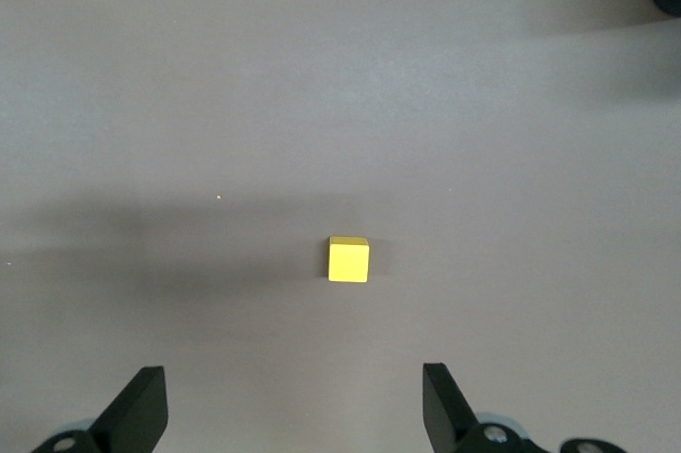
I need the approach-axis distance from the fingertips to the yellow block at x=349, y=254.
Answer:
38.1 cm
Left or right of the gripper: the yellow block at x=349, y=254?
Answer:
Right
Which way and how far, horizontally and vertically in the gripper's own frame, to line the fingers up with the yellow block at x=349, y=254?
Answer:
Right: 4.7 cm, down: 3.5 cm
